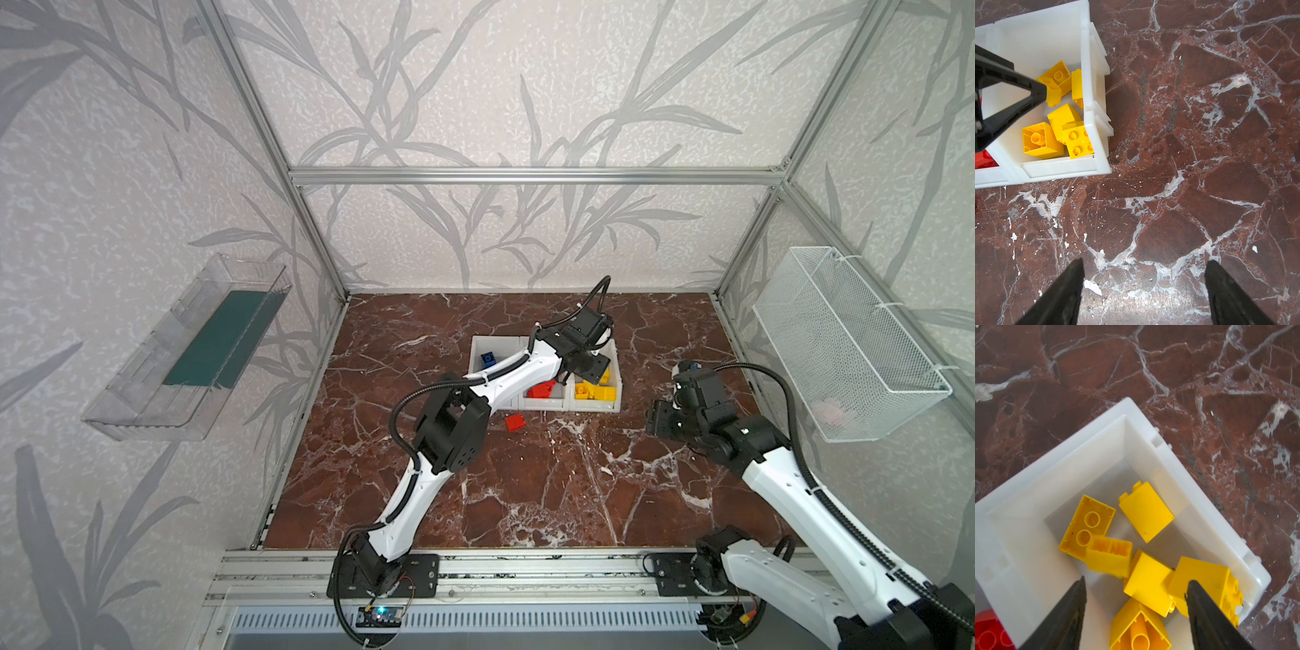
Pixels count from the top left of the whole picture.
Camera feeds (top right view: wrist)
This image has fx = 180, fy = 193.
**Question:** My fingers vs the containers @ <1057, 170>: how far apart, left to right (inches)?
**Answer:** left 4.0 in

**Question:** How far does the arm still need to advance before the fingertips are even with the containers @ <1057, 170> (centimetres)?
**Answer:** around 13.6 cm

